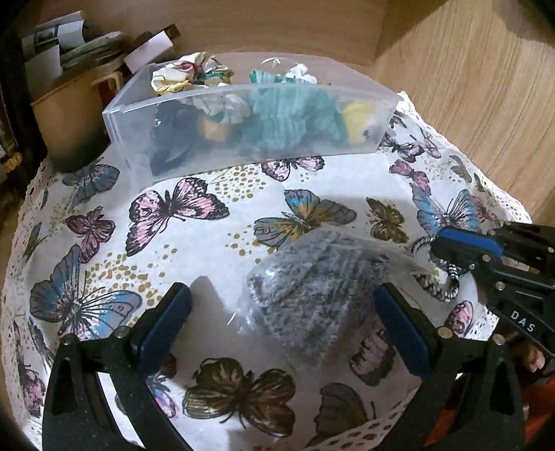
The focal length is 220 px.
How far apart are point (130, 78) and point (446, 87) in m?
0.507

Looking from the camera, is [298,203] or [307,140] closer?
[298,203]

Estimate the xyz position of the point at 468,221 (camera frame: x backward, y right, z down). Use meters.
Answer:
(-0.148, 0.173, -0.002)

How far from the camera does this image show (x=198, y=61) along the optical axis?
135 mm

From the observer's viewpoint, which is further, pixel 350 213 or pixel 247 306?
pixel 350 213

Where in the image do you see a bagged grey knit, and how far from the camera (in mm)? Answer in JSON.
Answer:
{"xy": [315, 288], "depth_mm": 114}

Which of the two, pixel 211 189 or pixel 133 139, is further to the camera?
pixel 211 189

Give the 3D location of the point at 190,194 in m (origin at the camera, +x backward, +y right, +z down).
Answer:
(-0.162, -0.067, -0.024)

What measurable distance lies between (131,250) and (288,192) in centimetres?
12.2

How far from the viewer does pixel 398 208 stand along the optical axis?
0.563ft

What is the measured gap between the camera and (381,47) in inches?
13.32

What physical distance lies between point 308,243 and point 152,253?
0.321 feet

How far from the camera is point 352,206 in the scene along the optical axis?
16.7 centimetres

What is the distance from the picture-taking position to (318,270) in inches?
4.64

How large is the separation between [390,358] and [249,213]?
12.9cm

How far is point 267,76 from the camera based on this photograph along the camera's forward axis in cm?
16.0

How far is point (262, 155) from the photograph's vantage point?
184 millimetres

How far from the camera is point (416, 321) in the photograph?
0.224 ft
